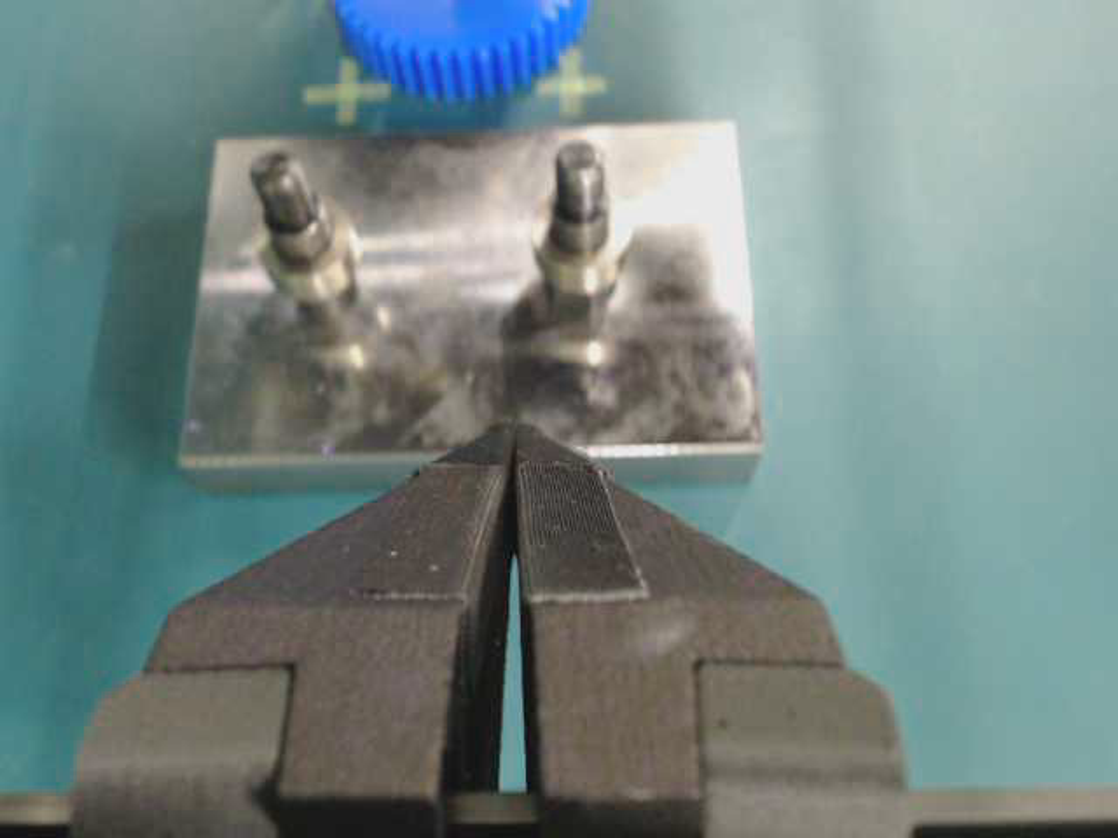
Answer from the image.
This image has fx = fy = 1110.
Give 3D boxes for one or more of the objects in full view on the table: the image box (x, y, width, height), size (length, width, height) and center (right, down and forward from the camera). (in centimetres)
- metal block with pegs: [180, 124, 582, 365]; [14.6, 10.1, 7.7]; [-2.3, -4.0, 28.1] cm

